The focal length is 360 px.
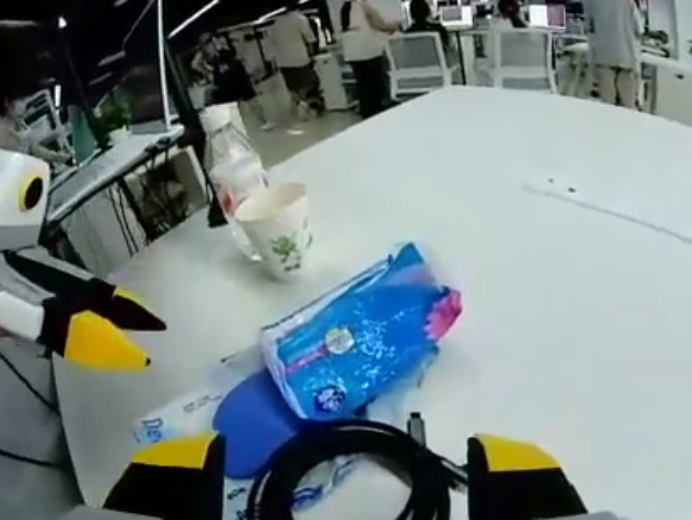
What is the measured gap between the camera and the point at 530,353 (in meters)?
0.228

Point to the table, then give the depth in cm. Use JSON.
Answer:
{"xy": [625, 353], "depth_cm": 20.0}

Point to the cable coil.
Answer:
[346,503]

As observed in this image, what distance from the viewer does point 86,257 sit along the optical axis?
1.430 meters

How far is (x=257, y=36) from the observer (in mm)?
3823

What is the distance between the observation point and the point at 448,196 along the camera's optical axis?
433 mm

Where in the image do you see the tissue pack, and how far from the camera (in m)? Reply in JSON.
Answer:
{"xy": [355, 326], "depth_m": 0.243}

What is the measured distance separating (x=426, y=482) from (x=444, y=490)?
1.2cm

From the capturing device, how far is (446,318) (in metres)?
0.224

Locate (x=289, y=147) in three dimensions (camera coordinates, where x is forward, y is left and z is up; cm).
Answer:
(317.4, 51.9, 104.5)

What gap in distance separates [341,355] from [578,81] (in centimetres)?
334.6

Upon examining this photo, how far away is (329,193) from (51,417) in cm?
48.2

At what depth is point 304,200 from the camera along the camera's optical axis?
1.061 feet

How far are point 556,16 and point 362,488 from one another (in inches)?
138.75

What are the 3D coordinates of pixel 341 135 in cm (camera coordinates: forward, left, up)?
(74.0, 0.8, 26.9)

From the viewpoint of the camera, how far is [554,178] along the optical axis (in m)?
0.420

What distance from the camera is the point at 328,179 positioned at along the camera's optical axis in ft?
1.819

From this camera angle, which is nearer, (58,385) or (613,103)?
(58,385)

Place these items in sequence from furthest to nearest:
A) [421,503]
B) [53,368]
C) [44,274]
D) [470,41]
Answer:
1. [470,41]
2. [53,368]
3. [44,274]
4. [421,503]

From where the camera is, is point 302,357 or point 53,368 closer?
point 302,357
